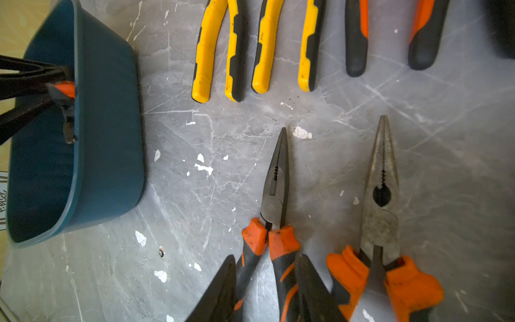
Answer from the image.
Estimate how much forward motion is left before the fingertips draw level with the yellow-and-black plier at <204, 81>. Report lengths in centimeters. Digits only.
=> 12.4
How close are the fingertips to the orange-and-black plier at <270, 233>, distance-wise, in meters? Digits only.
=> 0.031
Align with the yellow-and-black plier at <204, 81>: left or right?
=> left
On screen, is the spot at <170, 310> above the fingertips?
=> no
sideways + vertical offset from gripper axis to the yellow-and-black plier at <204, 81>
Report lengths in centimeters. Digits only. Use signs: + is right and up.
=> (-5.7, 7.5)
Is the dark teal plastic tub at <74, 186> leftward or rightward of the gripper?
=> left
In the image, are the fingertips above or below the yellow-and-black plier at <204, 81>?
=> below
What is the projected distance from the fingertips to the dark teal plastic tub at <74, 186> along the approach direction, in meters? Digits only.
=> 0.056
